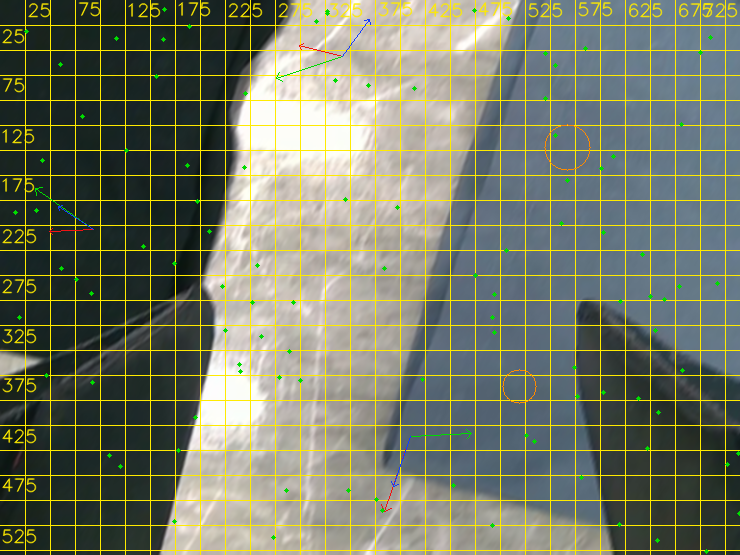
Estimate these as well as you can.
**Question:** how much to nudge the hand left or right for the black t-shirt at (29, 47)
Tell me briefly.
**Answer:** 13.2 centimeters to the left, approximately.

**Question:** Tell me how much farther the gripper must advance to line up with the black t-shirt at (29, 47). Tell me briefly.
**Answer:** About 12.1 centimeters along the axis.

